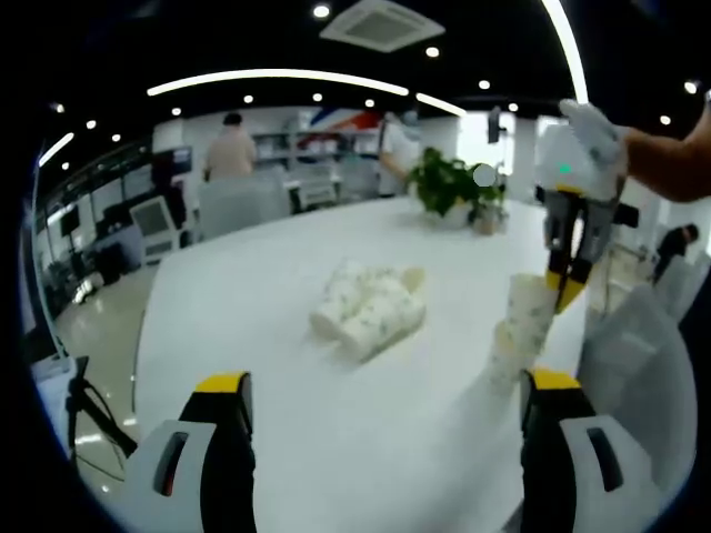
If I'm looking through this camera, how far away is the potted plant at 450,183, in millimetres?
I'd say 753 millimetres.
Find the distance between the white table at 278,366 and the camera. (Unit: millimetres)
Somewhere near 302 millimetres.
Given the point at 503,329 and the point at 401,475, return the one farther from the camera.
It's the point at 503,329.
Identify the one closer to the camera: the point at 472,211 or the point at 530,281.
The point at 530,281 is closest.
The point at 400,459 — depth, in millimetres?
Looks like 191 millimetres.
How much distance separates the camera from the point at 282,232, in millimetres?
Looks like 870 millimetres.
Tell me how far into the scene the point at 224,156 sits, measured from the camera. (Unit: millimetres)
Estimated at 1730 millimetres.
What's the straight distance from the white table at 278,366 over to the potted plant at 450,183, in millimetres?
They're about 745 millimetres apart.
